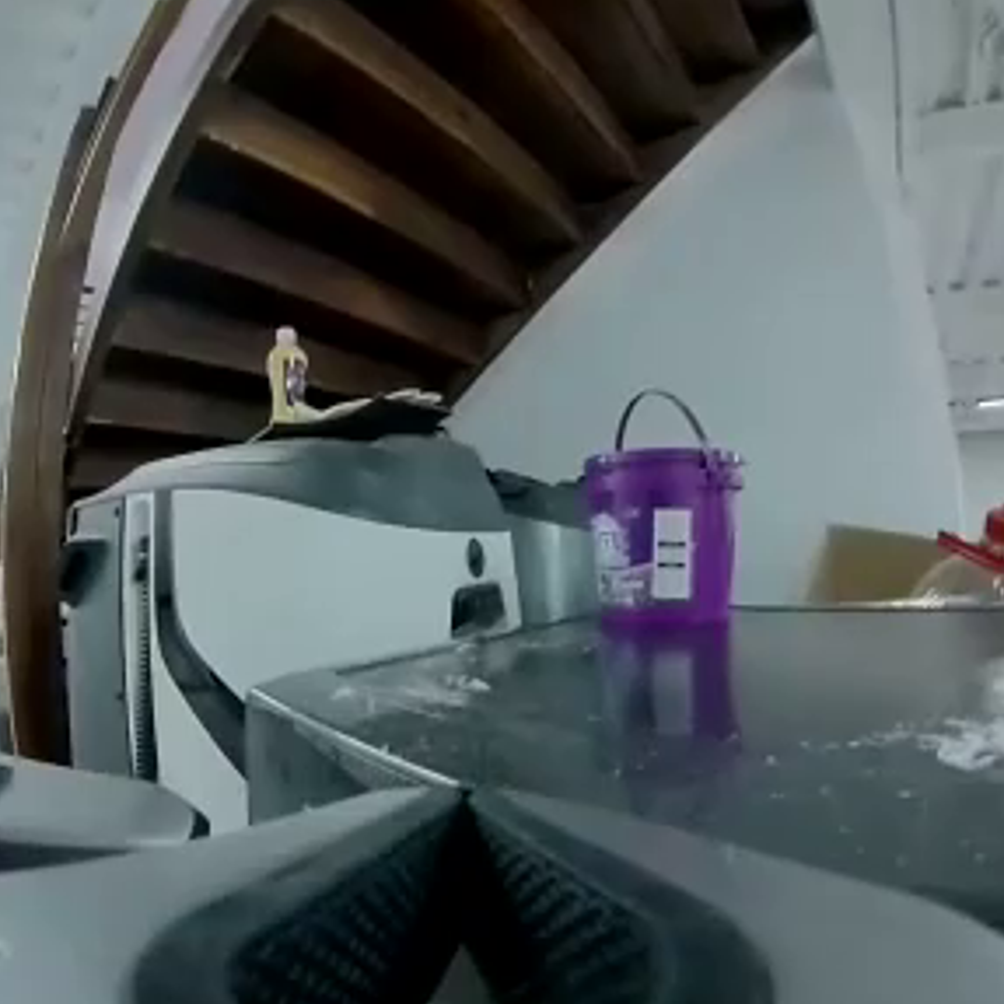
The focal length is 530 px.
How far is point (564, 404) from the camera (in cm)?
171.4
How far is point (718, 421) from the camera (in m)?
1.439
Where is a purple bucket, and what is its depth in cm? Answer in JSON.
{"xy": [659, 505], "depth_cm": 47.7}
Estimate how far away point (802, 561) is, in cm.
131.1
